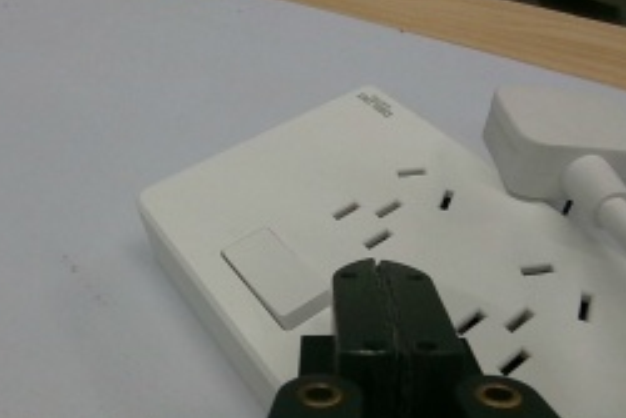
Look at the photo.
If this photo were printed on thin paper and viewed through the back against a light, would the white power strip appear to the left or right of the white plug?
Right.
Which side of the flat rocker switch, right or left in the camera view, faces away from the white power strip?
Left.
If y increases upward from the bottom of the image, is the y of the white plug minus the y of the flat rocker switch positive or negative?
Positive.
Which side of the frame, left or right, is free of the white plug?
Left.
